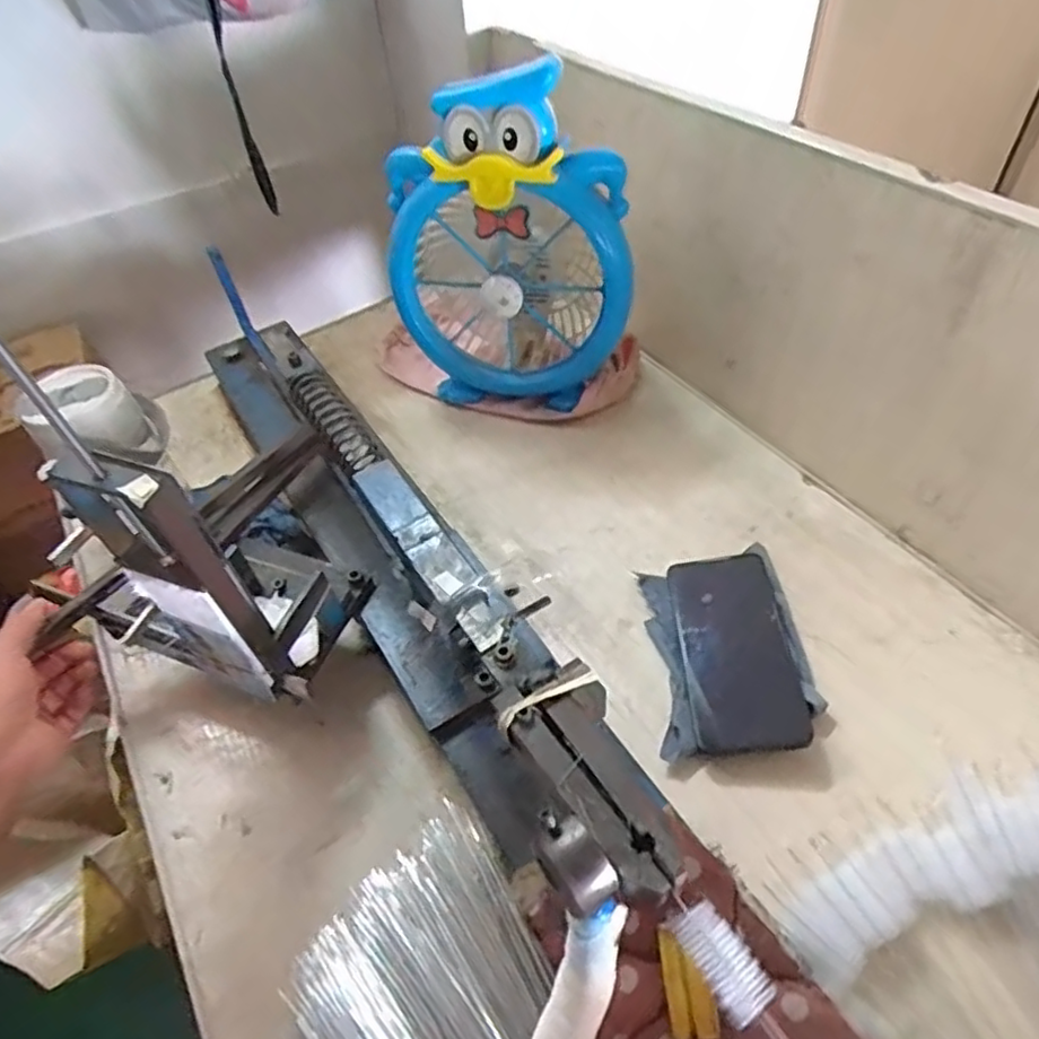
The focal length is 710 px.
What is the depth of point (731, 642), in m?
0.521
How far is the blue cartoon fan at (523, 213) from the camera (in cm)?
68.0
